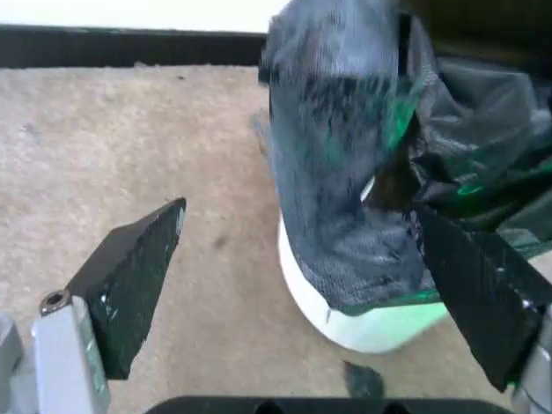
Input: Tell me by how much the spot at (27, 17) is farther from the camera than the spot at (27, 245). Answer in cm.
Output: approx. 8.7 centimetres
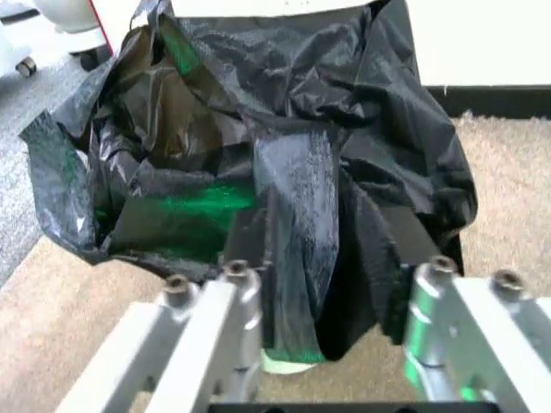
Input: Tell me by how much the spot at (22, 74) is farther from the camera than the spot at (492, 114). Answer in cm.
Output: approx. 56.0 centimetres
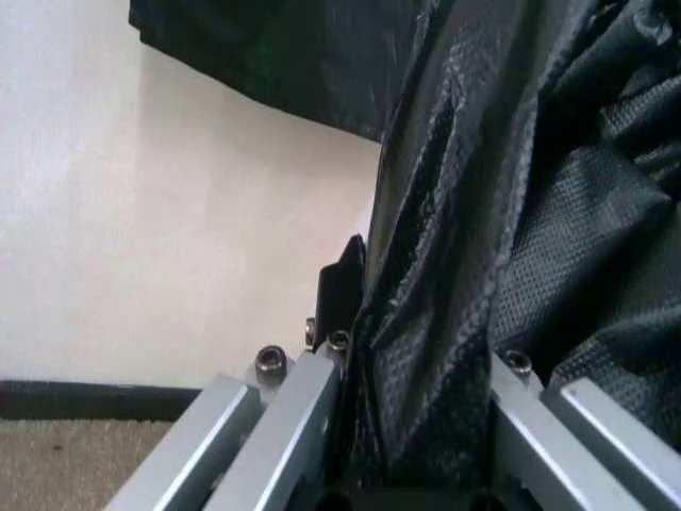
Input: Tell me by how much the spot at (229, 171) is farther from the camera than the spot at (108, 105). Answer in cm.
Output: approx. 6.1 centimetres
